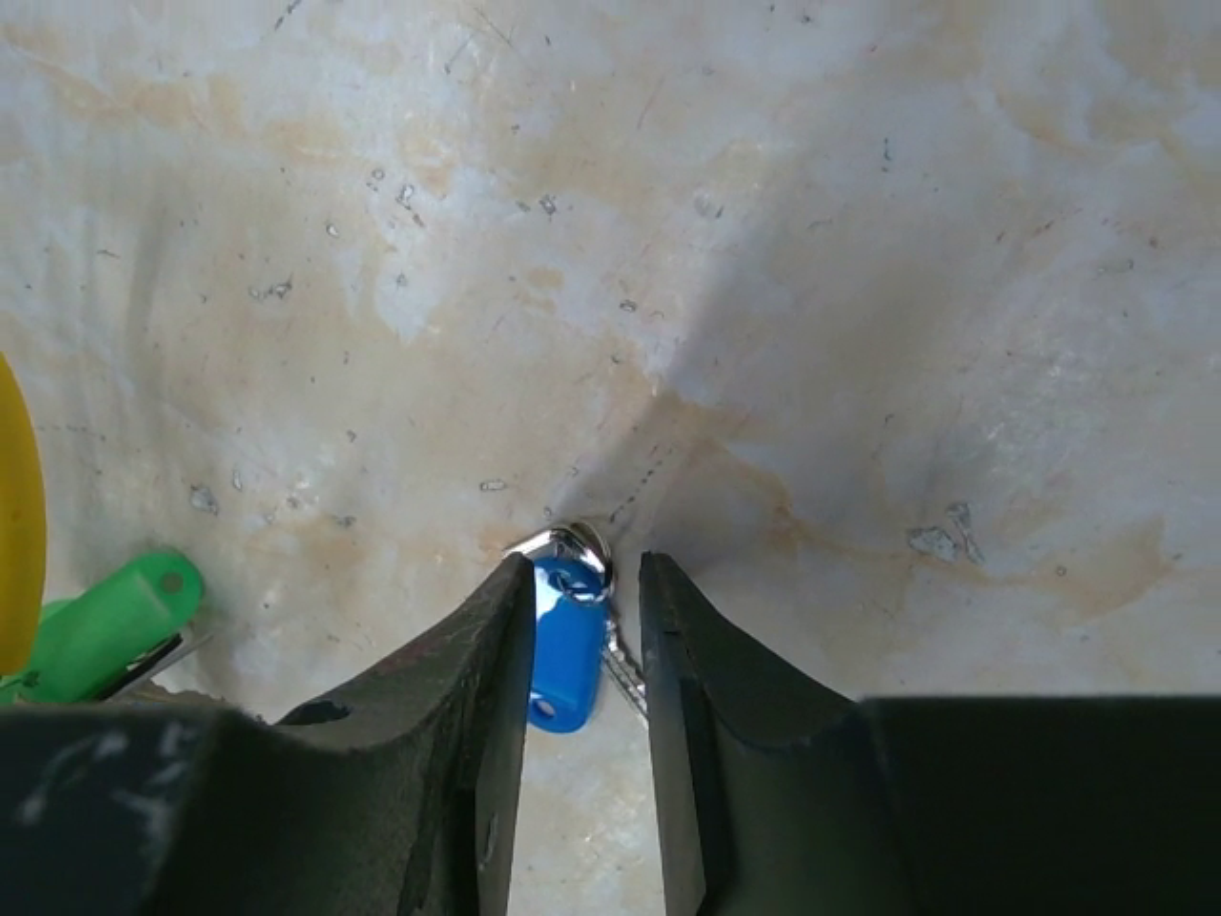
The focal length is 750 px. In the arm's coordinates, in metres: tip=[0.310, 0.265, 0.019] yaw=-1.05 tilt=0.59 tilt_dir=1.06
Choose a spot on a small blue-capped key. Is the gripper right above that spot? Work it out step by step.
Small blue-capped key: at (569, 554)
Going straight down, the gripper lands at: (597, 557)
Error right in the picture ≈ -0.006 m
Error up in the picture ≈ -0.001 m
Picture right, in the arm's axes = (cos(yaw), sin(yaw)) = (cos(-1.05), sin(-1.05)) = (0.498, -0.867)
Picture up, in the arm's axes = (-sin(yaw), cos(yaw)) = (0.867, 0.498)
Move = error right * picture right + error up * picture up = -0.006 * (0.498, -0.867) + (-0.001) * (0.867, 0.498) = (-0.004, 0.005) m
Target = tip + move = (0.310, 0.265) + (-0.004, 0.005) = (0.306, 0.270) m
Distance to move = sqrt((-0.004)^2 + 0.005^2) = 0.006 m
Lined up (within 0.02 m)? 0.006 < 0.02, so yes
